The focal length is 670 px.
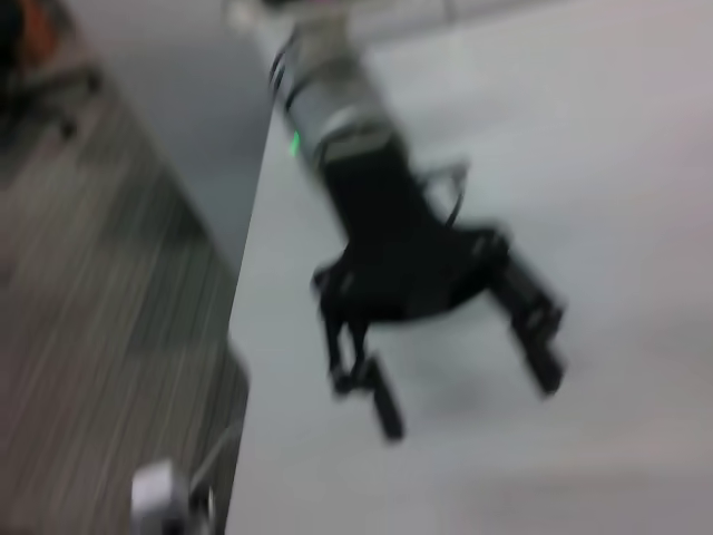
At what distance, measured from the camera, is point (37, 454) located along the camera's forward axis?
1.431 meters

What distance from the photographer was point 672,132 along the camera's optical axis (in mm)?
497

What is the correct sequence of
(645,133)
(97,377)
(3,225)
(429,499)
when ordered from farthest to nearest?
(3,225) → (97,377) → (645,133) → (429,499)

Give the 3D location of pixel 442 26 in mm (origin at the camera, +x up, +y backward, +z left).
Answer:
(260, -728, -85)

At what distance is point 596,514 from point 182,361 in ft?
4.267

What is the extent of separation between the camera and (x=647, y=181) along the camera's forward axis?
467 millimetres

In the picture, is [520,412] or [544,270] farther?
[544,270]

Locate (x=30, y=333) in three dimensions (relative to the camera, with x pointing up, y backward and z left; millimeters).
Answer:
(-165, -1727, 845)

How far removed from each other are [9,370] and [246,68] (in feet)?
4.049

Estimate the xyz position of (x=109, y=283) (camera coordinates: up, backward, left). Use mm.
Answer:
(-39, -1792, 671)

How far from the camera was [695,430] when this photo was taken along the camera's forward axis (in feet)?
1.088

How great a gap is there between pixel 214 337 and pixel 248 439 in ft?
3.839

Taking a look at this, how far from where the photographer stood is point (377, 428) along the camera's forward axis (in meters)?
0.381

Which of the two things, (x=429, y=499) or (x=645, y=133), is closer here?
(x=429, y=499)

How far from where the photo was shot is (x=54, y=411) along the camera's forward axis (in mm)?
1505

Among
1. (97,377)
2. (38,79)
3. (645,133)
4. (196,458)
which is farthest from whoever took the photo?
(38,79)

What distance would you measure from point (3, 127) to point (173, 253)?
4.573 ft

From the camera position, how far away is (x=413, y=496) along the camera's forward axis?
0.346m

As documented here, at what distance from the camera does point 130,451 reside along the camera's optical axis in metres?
1.365

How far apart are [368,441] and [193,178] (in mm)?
585

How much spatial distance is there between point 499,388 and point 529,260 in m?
0.102

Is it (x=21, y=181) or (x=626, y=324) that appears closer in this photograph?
(x=626, y=324)

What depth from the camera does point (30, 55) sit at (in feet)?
9.080
